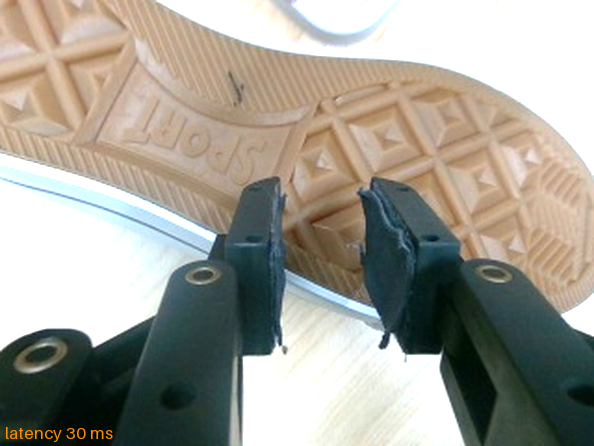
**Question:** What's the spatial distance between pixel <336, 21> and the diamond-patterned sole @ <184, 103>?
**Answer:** About 3.4 inches, straight-line.

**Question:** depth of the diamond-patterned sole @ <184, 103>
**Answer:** Estimated at 5.4 inches.

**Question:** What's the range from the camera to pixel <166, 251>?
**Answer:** 7.0 inches, roughly.

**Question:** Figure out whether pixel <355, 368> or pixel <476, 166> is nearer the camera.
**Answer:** Pixel <476, 166> is nearer.

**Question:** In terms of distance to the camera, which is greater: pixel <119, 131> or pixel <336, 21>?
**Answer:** Looks like pixel <336, 21>.

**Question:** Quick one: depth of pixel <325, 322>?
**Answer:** Roughly 7.0 inches.

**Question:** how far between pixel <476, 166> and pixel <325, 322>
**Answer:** That's roughly 3.5 inches.

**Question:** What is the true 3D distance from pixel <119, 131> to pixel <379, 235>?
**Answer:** About 3.4 inches apart.

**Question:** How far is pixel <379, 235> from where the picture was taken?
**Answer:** 4.0 inches from the camera.

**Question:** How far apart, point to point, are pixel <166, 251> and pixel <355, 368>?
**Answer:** Around 3.9 inches.

